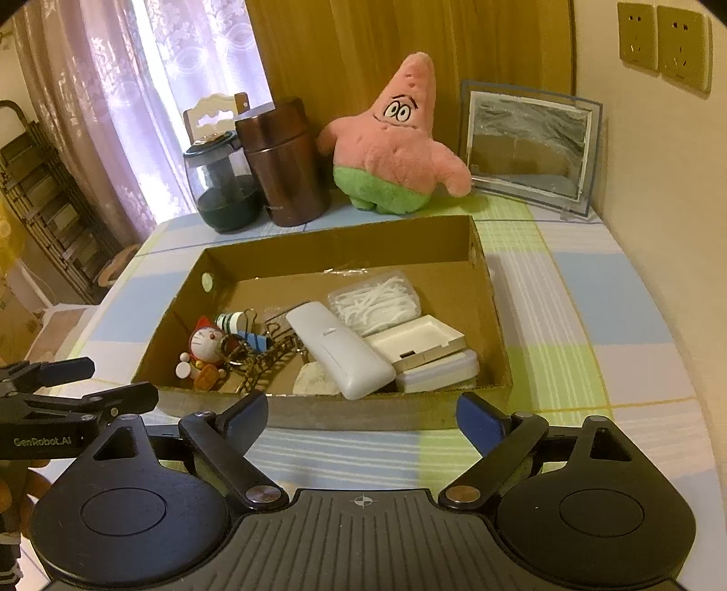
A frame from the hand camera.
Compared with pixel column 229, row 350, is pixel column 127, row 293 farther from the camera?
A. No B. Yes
B
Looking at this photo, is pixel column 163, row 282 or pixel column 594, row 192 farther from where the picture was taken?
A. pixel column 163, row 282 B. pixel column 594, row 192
A
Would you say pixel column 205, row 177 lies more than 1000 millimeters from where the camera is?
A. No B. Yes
A
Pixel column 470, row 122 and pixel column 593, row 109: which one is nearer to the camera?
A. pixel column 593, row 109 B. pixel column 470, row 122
A
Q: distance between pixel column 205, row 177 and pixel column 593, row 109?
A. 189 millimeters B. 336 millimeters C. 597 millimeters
C
